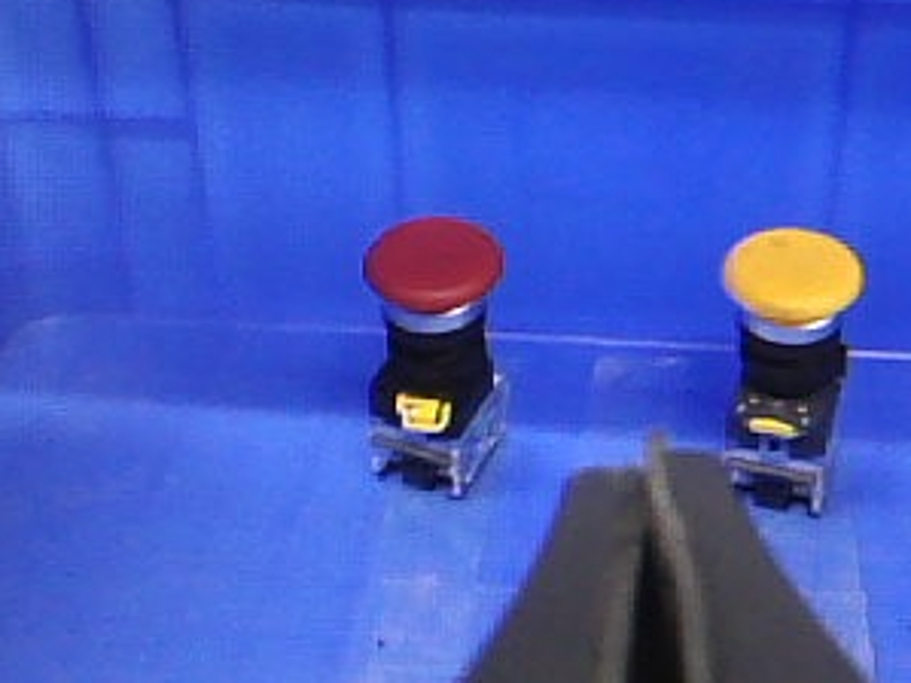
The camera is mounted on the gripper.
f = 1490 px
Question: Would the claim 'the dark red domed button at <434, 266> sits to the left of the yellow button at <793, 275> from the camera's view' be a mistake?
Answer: no

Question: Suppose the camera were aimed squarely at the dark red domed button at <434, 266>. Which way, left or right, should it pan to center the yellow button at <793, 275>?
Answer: right

